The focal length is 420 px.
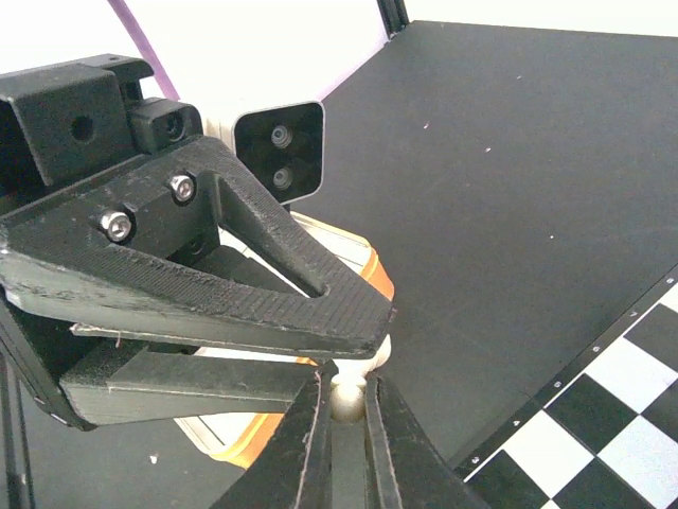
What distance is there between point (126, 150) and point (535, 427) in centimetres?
24.1

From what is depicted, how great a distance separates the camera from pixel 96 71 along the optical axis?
0.350ft

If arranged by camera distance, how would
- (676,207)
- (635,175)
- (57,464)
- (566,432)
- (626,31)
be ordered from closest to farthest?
(566,432)
(676,207)
(635,175)
(57,464)
(626,31)

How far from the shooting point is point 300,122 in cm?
16.6

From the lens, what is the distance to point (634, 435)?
21.1 centimetres

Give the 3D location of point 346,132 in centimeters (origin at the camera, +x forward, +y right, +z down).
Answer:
(51.6, 1.5, -15.4)

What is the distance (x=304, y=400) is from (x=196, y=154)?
3.13 inches

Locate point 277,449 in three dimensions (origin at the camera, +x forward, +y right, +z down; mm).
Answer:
(61, -9, 29)

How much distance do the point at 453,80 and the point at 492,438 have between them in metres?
0.409

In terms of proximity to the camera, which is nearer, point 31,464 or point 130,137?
point 130,137

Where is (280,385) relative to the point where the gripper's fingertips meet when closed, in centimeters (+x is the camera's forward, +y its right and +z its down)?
(0.5, -1.6, -0.2)

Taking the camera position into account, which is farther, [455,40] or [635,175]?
[455,40]

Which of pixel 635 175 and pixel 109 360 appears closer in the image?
pixel 109 360

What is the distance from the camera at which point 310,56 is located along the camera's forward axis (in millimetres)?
620

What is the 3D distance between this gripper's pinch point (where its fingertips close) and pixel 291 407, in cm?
2.4

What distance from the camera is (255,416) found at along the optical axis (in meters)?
0.262

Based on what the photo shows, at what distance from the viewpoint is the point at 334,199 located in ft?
1.459

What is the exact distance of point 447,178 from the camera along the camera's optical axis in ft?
1.301

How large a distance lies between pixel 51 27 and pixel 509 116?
48.4 cm

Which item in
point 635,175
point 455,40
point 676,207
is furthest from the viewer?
point 455,40

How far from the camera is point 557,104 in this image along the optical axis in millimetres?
398

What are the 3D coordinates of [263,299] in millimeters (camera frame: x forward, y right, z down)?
(91, -16, 10)

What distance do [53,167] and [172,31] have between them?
1.597ft

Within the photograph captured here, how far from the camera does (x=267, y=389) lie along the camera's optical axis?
0.100 meters

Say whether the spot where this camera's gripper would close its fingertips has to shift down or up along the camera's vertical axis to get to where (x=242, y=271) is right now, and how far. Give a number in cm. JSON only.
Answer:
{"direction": "up", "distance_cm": 2.8}

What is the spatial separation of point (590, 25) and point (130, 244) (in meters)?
0.578

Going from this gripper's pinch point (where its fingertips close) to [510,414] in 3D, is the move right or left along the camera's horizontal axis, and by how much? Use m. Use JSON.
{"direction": "right", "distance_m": 0.103}
